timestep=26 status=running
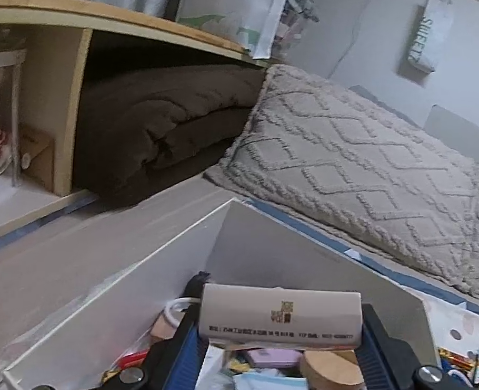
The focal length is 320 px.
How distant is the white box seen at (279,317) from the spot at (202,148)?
Just about 57.9cm.
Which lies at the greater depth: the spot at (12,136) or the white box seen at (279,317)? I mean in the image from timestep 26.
The spot at (12,136), it's more distant.
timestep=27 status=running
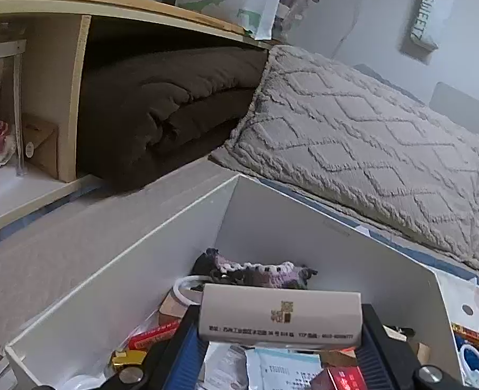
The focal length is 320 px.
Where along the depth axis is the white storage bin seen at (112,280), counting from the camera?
That's 18.8cm.
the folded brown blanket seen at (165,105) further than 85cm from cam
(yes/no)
no
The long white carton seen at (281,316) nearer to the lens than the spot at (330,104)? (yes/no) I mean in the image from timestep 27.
yes
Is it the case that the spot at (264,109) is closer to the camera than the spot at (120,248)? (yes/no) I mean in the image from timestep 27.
no
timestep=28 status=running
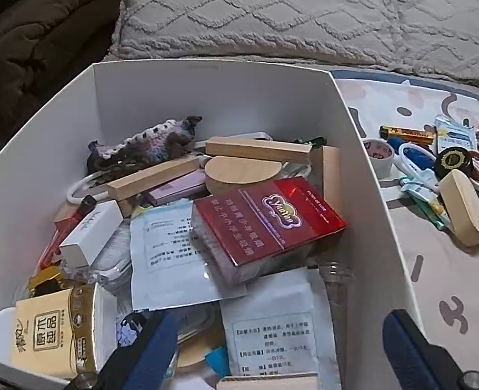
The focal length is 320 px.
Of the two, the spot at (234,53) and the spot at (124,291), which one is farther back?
The farther one is the spot at (234,53).
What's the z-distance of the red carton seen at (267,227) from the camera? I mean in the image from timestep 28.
About 19.1cm from the camera.
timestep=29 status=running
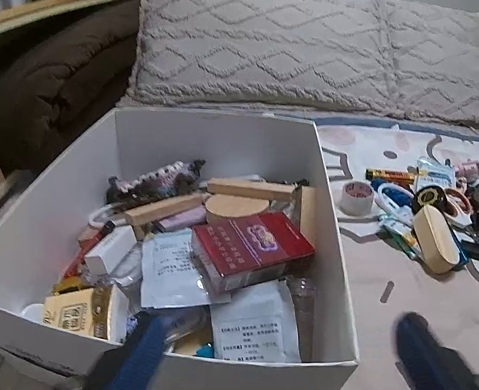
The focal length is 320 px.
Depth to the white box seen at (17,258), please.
22.3cm.
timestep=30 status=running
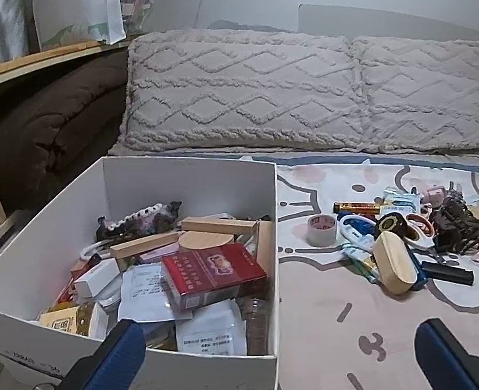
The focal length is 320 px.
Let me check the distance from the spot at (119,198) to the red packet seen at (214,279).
About 26.0cm apart.
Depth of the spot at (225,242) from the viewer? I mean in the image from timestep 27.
Looks like 39.1cm.
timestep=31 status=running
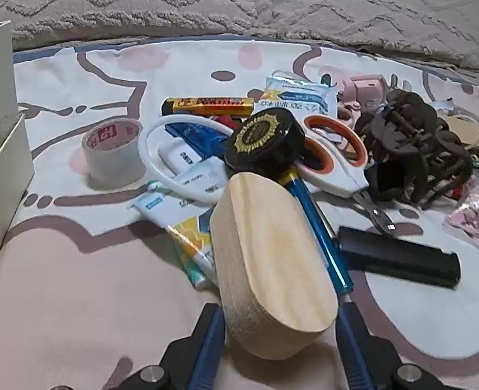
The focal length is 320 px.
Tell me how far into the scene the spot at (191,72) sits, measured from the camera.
Roughly 31.9cm.
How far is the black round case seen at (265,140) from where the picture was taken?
It's roughly 17.8cm from the lens.
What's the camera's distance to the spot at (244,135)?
Around 19.3cm.
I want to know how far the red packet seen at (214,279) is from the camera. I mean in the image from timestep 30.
Somewhere near 27.8cm.
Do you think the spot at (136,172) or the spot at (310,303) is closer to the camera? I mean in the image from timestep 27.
The spot at (310,303) is nearer.
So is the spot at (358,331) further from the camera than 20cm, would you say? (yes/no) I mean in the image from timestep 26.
no
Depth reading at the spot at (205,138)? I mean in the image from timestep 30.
78.7cm.
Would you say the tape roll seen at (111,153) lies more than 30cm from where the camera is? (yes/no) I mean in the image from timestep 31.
no
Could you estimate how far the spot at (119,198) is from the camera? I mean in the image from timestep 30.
It's roughly 47.0cm from the lens.
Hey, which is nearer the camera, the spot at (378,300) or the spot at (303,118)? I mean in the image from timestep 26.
Looks like the spot at (378,300).
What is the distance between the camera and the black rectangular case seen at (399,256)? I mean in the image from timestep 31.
About 15.5cm from the camera.
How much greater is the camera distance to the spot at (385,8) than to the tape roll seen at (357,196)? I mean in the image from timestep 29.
Roughly 35.8cm farther from the camera.
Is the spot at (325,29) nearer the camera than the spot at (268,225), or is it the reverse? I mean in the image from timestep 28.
The spot at (268,225) is the nearer one.
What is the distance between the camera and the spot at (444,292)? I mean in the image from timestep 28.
It's 23.2cm away.
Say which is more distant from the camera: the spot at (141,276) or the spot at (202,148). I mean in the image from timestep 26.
the spot at (202,148)
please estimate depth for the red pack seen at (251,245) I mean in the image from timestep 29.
It's about 24.7cm away.
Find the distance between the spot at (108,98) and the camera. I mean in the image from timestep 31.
Maybe 29.1cm.
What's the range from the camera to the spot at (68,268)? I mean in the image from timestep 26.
Approximately 35.3cm.
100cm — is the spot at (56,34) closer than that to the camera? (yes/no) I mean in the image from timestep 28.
yes
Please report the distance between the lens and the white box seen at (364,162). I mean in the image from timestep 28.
About 19.3cm.
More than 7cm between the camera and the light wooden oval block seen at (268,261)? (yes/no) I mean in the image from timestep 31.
yes
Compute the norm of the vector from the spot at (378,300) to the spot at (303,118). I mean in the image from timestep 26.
They're about 51.0cm apart.
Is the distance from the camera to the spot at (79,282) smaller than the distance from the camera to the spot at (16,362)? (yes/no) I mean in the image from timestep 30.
no
